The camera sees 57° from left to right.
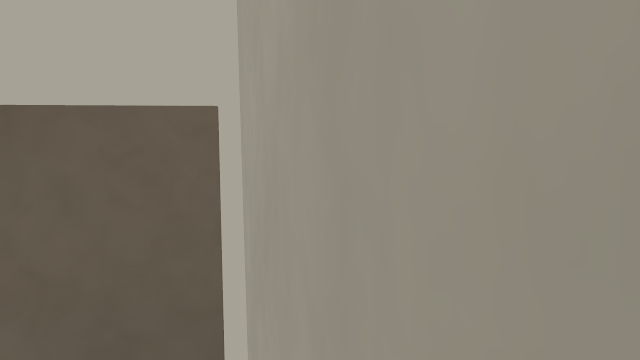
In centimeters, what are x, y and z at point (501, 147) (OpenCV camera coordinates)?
(3.9, -0.7, 12.5)

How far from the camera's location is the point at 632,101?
0.286ft

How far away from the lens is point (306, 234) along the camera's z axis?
14.31 inches

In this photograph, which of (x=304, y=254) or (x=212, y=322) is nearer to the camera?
(x=304, y=254)

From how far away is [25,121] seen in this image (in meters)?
3.818

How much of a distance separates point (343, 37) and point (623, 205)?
187 millimetres

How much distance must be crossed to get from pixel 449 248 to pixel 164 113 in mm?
4029

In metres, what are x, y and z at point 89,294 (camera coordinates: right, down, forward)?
(-1.466, 0.728, 3.723)

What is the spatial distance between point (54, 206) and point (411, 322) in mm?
3987

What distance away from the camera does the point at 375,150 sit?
0.216 metres

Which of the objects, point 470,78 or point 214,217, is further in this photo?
point 214,217

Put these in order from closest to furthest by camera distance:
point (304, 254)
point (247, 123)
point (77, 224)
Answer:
1. point (304, 254)
2. point (247, 123)
3. point (77, 224)

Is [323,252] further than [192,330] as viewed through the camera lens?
No

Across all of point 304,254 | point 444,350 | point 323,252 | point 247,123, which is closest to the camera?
point 444,350

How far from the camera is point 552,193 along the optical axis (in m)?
0.107

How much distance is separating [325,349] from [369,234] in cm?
11.3

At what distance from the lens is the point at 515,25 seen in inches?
4.68

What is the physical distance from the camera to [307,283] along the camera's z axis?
1.192 ft

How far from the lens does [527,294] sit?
11.6 centimetres

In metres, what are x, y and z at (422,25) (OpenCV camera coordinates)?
(0.029, -0.044, 0.168)

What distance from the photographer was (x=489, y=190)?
0.131m

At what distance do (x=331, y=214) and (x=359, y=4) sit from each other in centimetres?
10.5
